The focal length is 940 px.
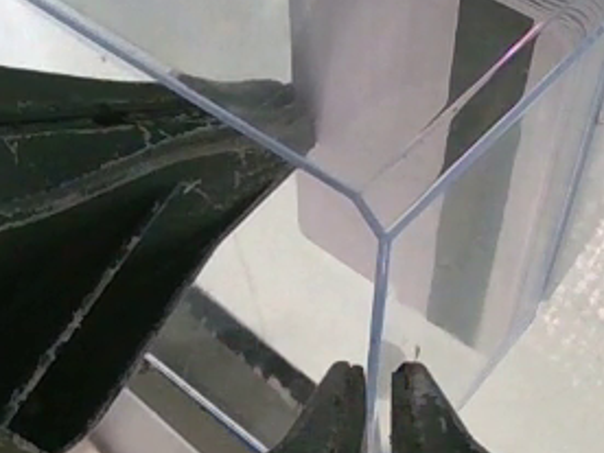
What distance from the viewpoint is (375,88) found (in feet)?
0.56

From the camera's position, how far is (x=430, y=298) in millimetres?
202

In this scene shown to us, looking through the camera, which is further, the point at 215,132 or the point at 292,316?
the point at 292,316

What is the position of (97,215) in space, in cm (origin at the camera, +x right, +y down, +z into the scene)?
(-3.2, -0.2, 15.3)

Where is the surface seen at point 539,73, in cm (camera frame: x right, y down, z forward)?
(3.7, -2.4, 14.4)

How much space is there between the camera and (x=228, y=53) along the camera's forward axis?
0.23 metres

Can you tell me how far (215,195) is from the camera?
0.17 m

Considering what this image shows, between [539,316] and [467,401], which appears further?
[467,401]

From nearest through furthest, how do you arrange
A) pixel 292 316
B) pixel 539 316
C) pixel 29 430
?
1. pixel 29 430
2. pixel 539 316
3. pixel 292 316

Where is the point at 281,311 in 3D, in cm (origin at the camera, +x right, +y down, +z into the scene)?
(-0.6, 2.7, 30.0)

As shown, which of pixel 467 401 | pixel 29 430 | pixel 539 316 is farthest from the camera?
pixel 467 401

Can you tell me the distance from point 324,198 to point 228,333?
0.411ft

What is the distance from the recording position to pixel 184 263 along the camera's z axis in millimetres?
179

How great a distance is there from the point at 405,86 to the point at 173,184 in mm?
43

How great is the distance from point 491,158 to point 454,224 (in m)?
0.02

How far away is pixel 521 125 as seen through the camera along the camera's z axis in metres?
0.16

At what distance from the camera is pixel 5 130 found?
0.14 metres

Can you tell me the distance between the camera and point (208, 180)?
17.1cm

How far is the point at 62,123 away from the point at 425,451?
83 mm

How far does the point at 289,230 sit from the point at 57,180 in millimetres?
126

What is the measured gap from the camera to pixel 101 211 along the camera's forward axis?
0.15m

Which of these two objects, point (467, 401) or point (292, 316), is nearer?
point (467, 401)
